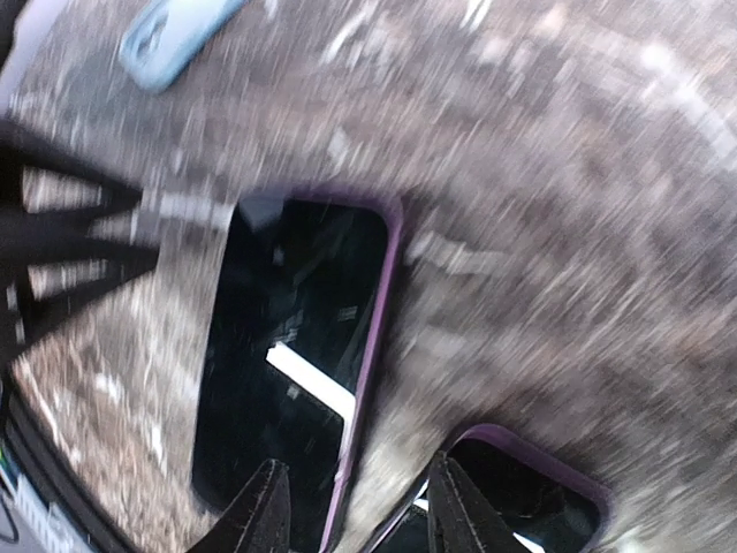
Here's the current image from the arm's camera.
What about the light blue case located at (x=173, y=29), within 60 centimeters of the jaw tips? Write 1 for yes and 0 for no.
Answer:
1
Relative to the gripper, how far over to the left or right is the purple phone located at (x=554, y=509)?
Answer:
Roughly 2.8 inches to the right for the purple phone located at (x=554, y=509).
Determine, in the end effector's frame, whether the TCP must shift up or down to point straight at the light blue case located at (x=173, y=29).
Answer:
In the gripper frame, pointing straight at the light blue case located at (x=173, y=29) requires the gripper to move up.
